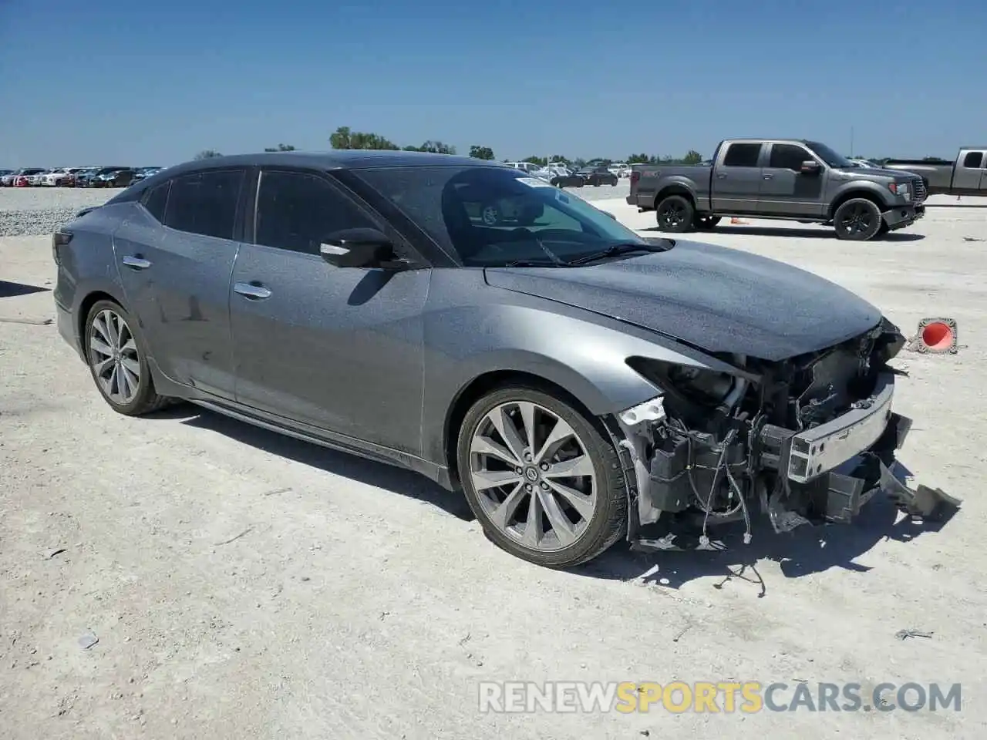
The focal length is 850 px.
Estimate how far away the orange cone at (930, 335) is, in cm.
693.0
